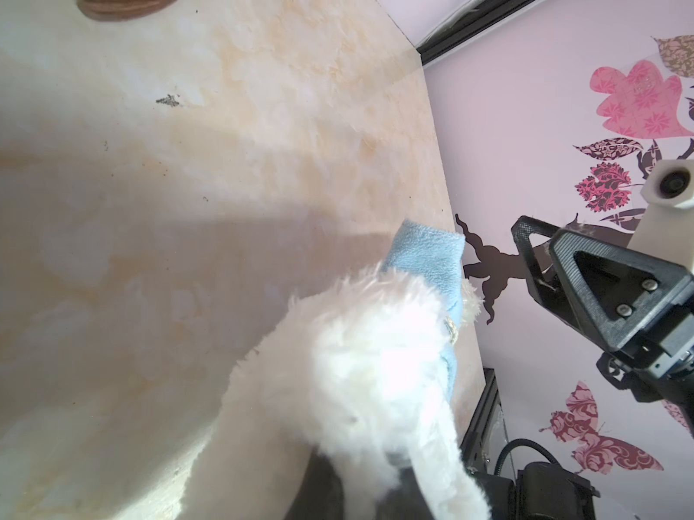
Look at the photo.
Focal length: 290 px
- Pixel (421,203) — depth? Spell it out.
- Fifty centimetres
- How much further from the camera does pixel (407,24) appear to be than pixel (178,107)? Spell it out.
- Forty-one centimetres
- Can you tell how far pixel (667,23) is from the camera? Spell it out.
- Forty-seven centimetres
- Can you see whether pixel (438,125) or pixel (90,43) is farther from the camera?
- Pixel (438,125)
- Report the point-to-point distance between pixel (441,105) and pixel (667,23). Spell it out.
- Thirty-nine centimetres
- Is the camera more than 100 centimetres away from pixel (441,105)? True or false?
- False
